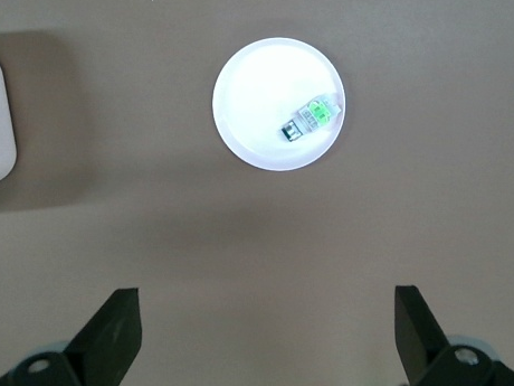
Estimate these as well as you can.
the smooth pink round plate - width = 187mm
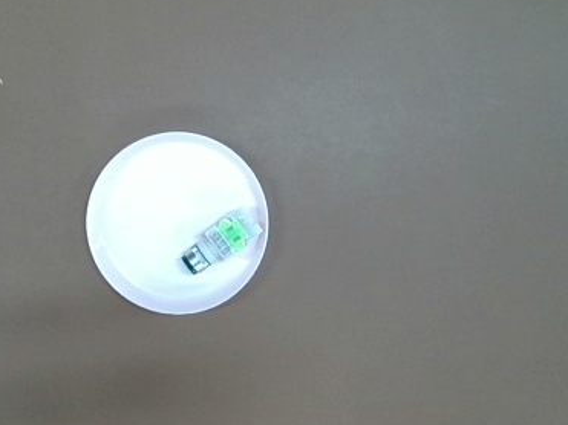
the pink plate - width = 185mm
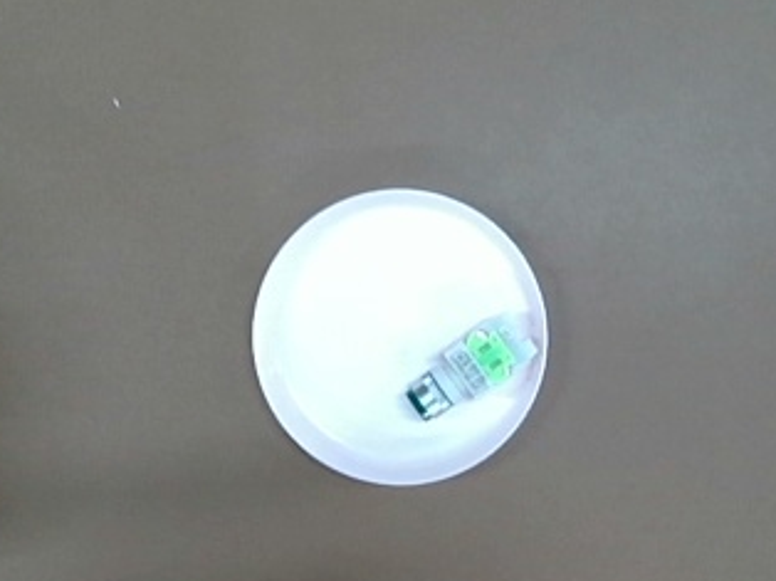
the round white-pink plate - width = 185mm
